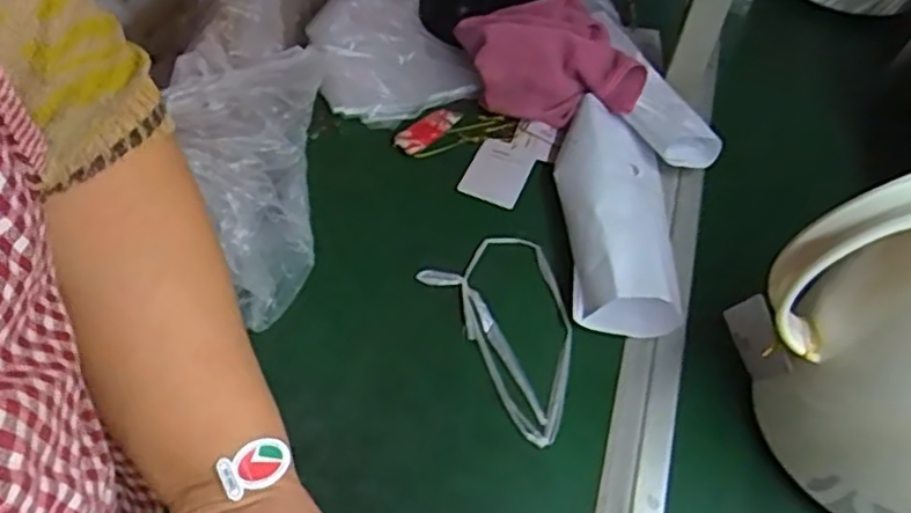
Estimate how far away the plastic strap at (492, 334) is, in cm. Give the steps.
Edge pixels: (427, 268), (548, 446)
Physical span ~ 15.8 cm
Span in pixels = sqrt((548 - 427)**2 + (446 - 268)**2) = 215 px
Focal length ~ 760 px
Distance = focal length * physical span / span in pixels = 760 * 15.8 / 215 = 55.9 cm
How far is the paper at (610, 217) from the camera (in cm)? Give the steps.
Edge pixels: (595, 98), (627, 337)
Physical span ~ 19.1 cm
Span in pixels = sqrt((627 - 595)**2 + (337 - 98)**2) = 241 px
Distance = focal length * physical span / span in pixels = 760 * 19.1 / 241 = 60.2 cm
